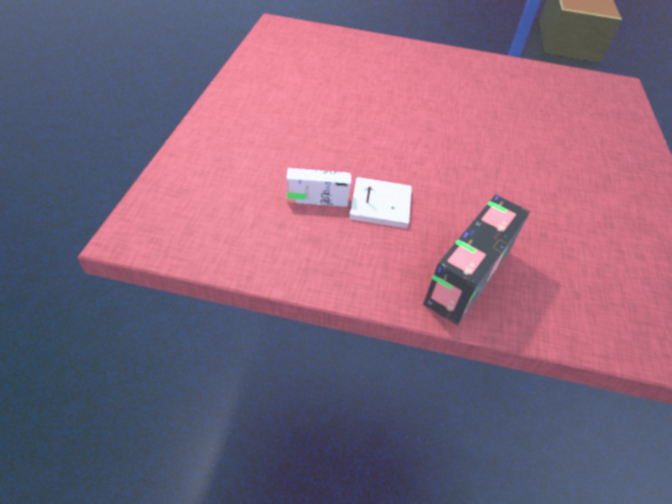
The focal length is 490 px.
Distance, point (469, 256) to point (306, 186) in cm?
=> 21.5
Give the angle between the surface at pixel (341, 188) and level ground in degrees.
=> 90
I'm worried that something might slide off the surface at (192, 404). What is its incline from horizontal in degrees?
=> 0
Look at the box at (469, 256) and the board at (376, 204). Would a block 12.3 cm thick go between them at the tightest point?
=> No.
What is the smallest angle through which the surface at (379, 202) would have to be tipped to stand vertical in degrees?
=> 90
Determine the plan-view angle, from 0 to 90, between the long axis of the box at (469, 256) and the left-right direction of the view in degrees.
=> 53
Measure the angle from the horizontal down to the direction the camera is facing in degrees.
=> 48
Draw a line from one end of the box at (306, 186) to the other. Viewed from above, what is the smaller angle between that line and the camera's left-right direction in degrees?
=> 1
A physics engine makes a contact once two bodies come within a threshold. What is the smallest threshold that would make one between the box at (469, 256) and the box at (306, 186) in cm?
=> 14.8
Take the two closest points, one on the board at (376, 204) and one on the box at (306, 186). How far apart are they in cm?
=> 0.5
